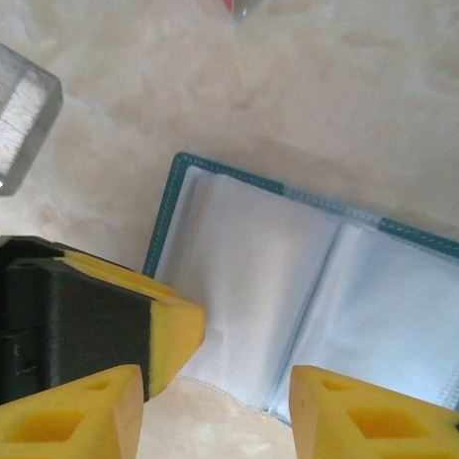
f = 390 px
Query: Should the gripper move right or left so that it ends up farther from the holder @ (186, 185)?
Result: Right.
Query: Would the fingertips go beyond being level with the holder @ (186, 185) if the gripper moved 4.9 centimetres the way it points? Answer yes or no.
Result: No.
